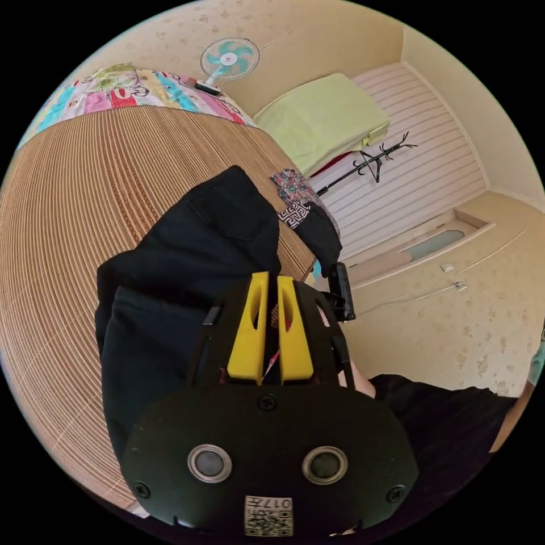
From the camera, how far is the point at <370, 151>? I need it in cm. 136
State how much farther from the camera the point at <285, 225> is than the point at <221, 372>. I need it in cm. 44
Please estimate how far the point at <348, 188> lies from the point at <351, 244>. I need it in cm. 86
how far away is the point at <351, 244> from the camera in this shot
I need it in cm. 228
